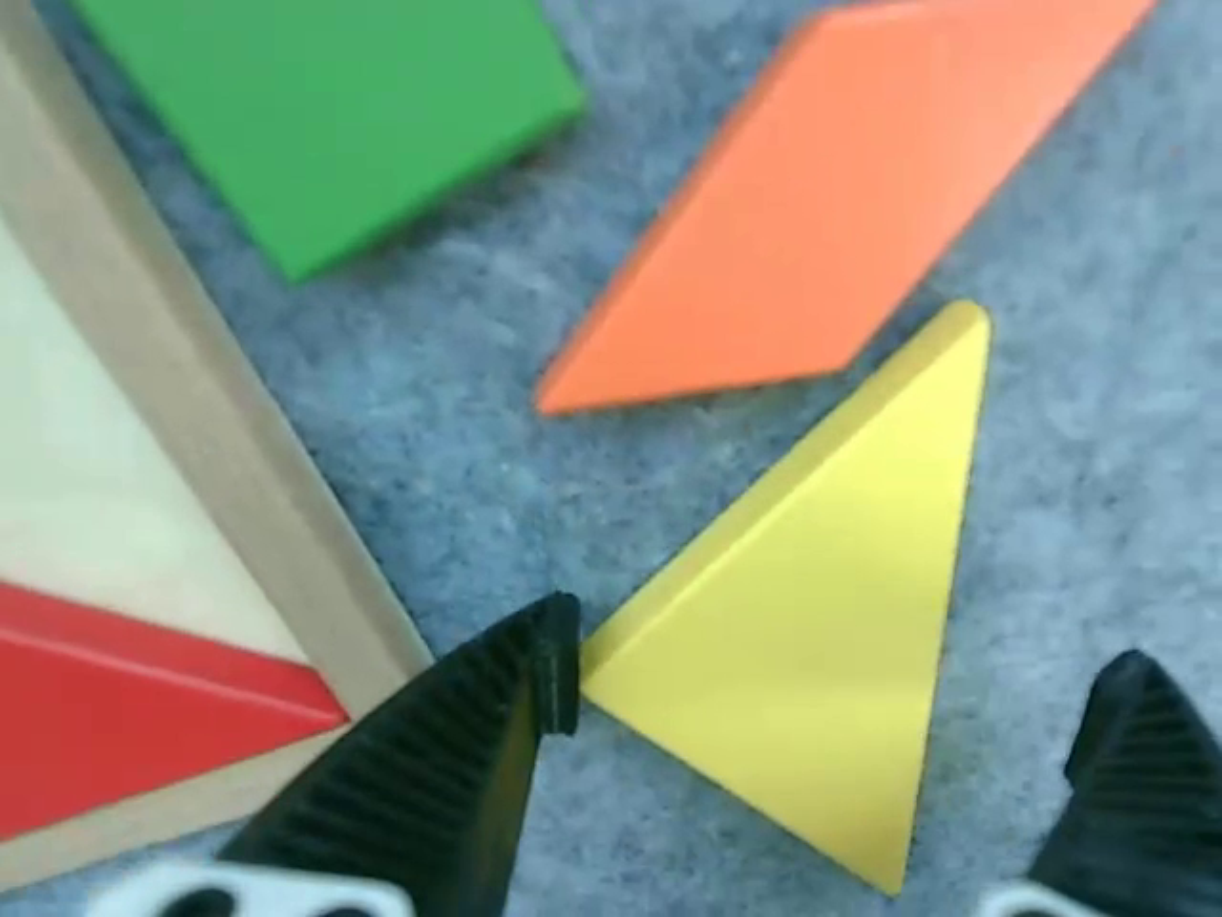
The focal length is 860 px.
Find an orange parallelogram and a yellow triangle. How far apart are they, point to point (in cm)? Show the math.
Orange parallelogram: pixel (850, 193), depth ~ 8.4 cm
Yellow triangle: pixel (810, 621), depth ~ 11.0 cm
Offset in the image plane ~ 4.7 cm
Depth offset = 11.0 - 8.4 = 2.6 cm
Straight-line distance = sqrt(offset in the image plane**2 + depth offset**2) = sqrt(4.7**2 + 2.6**2) = 5.4 cm
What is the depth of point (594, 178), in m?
0.09
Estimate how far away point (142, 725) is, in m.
0.11
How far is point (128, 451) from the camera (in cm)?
9.9
